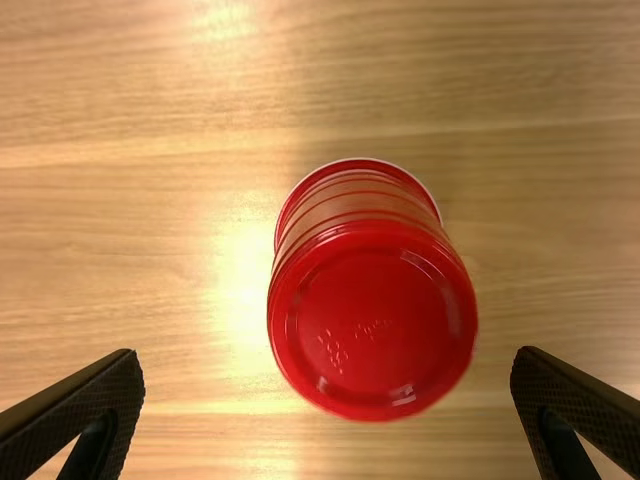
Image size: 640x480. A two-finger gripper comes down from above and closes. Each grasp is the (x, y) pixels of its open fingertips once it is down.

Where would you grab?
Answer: [[249, 303], [480, 253]]

